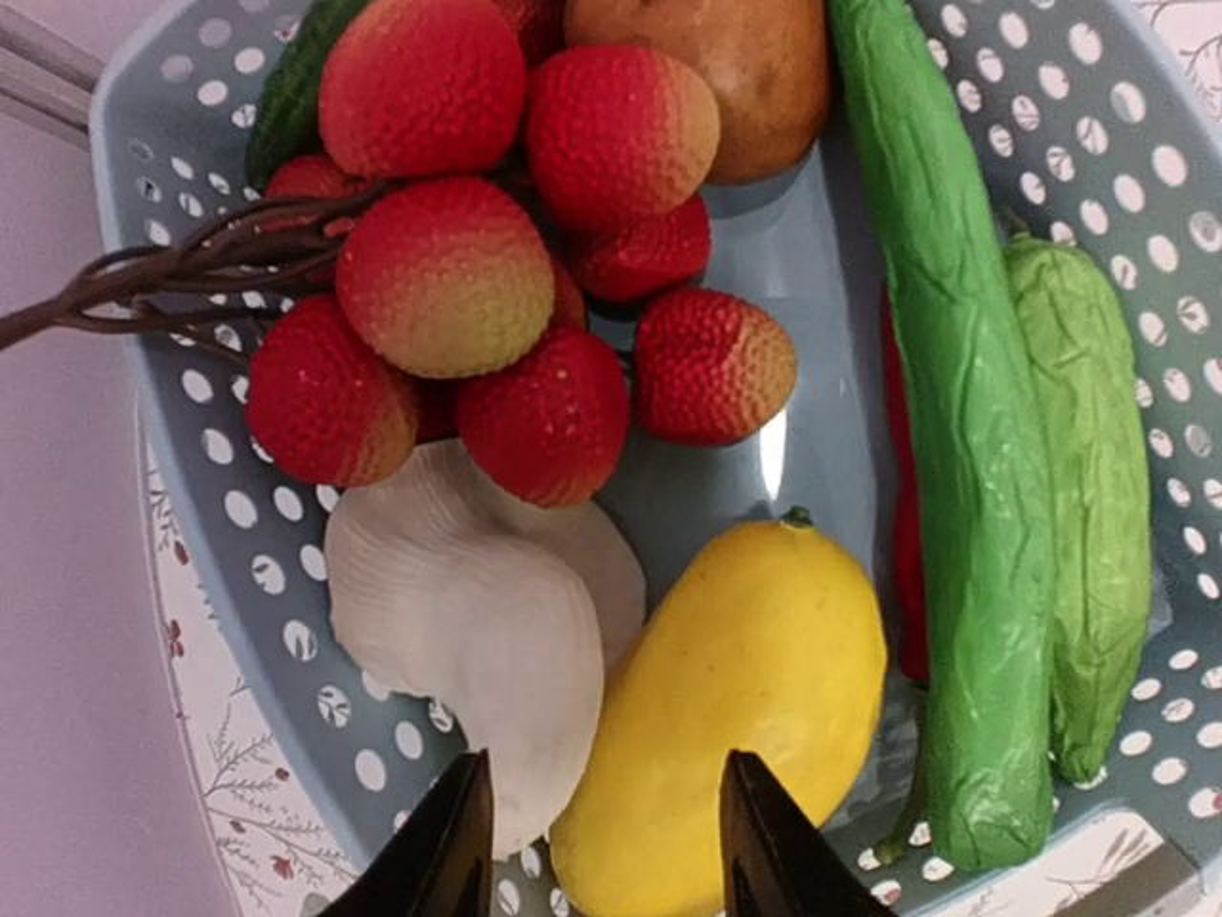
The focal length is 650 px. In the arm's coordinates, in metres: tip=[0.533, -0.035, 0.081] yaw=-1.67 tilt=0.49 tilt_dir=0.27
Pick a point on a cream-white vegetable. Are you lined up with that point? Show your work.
Cream-white vegetable: at (464, 616)
Going straight down, the gripper lands at: (631, 723)
Gap right in the image: about -0.031 m
Gap up in the image: about 0.020 m
Image right, in the arm's axes = (cos(yaw), sin(yaw)) = (cos(-1.67), sin(-1.67)) = (-0.099, -0.995)
Image up, in the arm's axes = (-sin(yaw), cos(yaw)) = (0.995, -0.099)
Move = gap right * image right + gap up * image up = -0.031 * (-0.099, -0.995) + 0.020 * (0.995, -0.099) = (0.023, 0.029) m
New position = tip + move = (0.533, -0.035) + (0.023, 0.029) = (0.556, -0.006) m
Distance to move = sqrt(0.023^2 + 0.029^2) = 0.037 m
Lined up (within 0.02 m)? 0.037 >= 0.02, so no
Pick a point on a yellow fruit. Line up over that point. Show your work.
Yellow fruit: at (760, 654)
Going straight down, the gripper lands at: (631, 723)
Gap right in the image: about 0.024 m
Gap up in the image: about 0.015 m
Image right, in the arm's axes = (cos(yaw), sin(yaw)) = (cos(-1.67), sin(-1.67)) = (-0.099, -0.995)
Image up, in the arm's axes = (-sin(yaw), cos(yaw)) = (0.995, -0.099)
Move = gap right * image right + gap up * image up = 0.024 * (-0.099, -0.995) + 0.015 * (0.995, -0.099) = (0.013, -0.025) m
New position = tip + move = (0.533, -0.035) + (0.013, -0.025) = (0.546, -0.060) m
Distance to move = sqrt(0.013^2 + (-0.025)^2) = 0.028 m
Lined up to begin with (within 0.02 m)? 0.028 >= 0.02, so no
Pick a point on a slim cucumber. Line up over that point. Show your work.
Slim cucumber: at (287, 123)
Going straight down, the gripper lands at: (631, 723)
Gap right in the image: about -0.094 m
Gap up in the image: about 0.140 m
Image right, in the arm's axes = (cos(yaw), sin(yaw)) = (cos(-1.67), sin(-1.67)) = (-0.099, -0.995)
Image up, in the arm's axes = (-sin(yaw), cos(yaw)) = (0.995, -0.099)
Move = gap right * image right + gap up * image up = -0.094 * (-0.099, -0.995) + 0.140 * (0.995, -0.099) = (0.149, 0.080) m
New position = tip + move = (0.533, -0.035) + (0.149, 0.080) = (0.682, 0.045) m
Distance to move = sqrt(0.149^2 + 0.080^2) = 0.169 m
Lined up to begin with (within 0.02 m)? 0.169 >= 0.02, so no
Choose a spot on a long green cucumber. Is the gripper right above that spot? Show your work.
Long green cucumber: at (1079, 344)
Going straight down, the gripper lands at: (631, 723)
Gap right in the image: about 0.097 m
Gap up in the image: about 0.075 m
Image right, in the arm's axes = (cos(yaw), sin(yaw)) = (cos(-1.67), sin(-1.67)) = (-0.099, -0.995)
Image up, in the arm's axes = (-sin(yaw), cos(yaw)) = (0.995, -0.099)
Move = gap right * image right + gap up * image up = 0.097 * (-0.099, -0.995) + 0.075 * (0.995, -0.099) = (0.065, -0.104) m
New position = tip + move = (0.533, -0.035) + (0.065, -0.104) = (0.598, -0.139) m
Distance to move = sqrt(0.065^2 + (-0.104)^2) = 0.123 m
Lined up (within 0.02 m)? 0.123 >= 0.02, so no
